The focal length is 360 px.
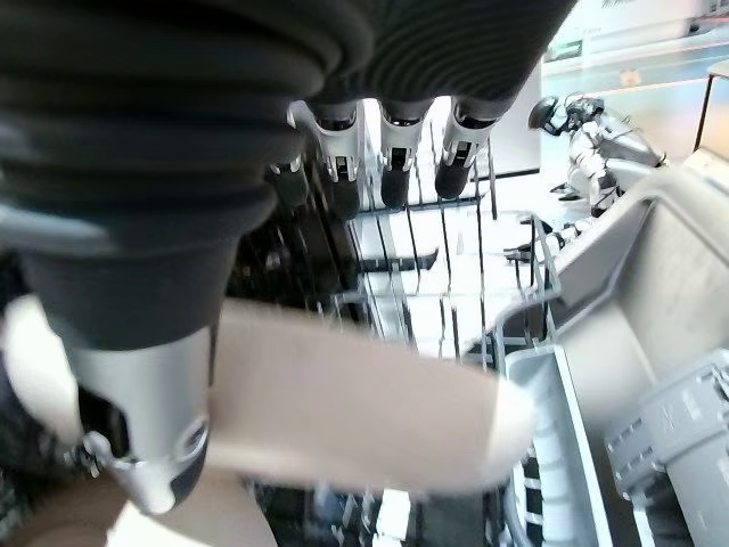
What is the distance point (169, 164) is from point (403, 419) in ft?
0.314

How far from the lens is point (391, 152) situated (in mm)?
158

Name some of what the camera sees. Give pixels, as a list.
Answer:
- cream plate (366, 398)

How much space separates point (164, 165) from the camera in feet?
0.154

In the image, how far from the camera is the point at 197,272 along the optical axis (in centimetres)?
6.1

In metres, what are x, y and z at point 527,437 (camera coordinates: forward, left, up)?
(0.121, -0.061, -0.049)

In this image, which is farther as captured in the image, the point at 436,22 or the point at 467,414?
the point at 467,414

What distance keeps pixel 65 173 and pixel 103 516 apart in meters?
0.185

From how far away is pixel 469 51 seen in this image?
2.68 inches

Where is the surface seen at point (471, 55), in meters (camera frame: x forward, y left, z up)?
(0.069, -0.024, 0.045)

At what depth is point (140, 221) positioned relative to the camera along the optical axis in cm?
4.9

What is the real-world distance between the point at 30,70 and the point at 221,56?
20 mm

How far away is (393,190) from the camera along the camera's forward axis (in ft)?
0.592

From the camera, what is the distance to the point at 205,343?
0.071 m

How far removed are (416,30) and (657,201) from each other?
49.9 cm

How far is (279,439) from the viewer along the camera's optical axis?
0.362 ft

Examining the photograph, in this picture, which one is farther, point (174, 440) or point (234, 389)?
point (234, 389)

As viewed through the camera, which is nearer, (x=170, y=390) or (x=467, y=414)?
(x=170, y=390)
